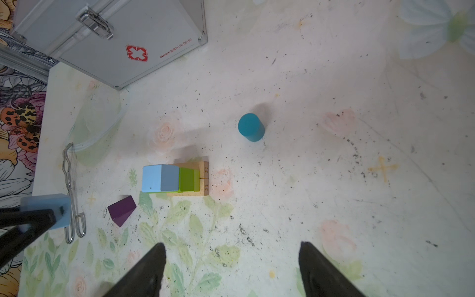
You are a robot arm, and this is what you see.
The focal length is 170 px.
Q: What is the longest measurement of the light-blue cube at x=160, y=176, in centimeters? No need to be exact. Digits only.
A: 4
